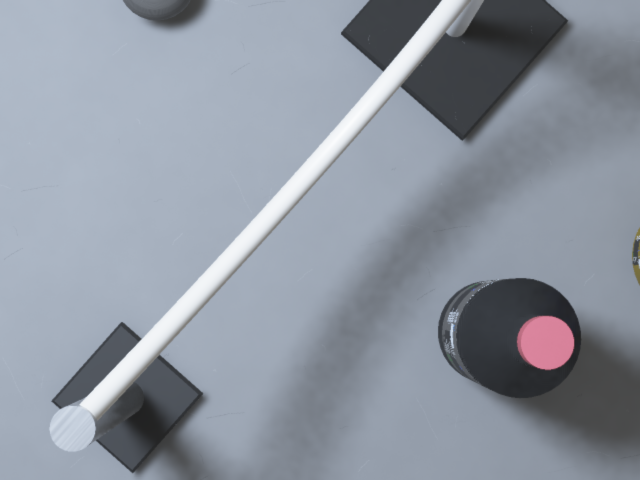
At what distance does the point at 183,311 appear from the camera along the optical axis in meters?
1.012

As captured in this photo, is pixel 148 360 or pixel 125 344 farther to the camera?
pixel 125 344

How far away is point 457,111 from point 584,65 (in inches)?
4.09

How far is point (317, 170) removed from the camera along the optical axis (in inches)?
41.58

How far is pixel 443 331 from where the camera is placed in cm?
120.7

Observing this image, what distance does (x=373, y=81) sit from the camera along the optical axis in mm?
1265

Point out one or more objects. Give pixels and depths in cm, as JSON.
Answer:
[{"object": "bottle", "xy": [510, 336], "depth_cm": 100.6}]

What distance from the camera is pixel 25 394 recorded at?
1255 mm

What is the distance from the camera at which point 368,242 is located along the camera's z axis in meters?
1.261

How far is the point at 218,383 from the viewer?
4.122 ft

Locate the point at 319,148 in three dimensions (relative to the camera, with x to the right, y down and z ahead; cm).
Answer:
(0.0, -5.7, 106.0)

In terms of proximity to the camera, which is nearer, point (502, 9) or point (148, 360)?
point (148, 360)

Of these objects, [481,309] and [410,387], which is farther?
[410,387]

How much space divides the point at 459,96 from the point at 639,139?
0.140 metres

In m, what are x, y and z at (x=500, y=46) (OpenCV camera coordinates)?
(0.133, -0.142, 1.252)

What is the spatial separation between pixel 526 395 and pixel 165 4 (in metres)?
0.389

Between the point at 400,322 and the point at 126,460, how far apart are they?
0.225 m

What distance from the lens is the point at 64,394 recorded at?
1240 mm
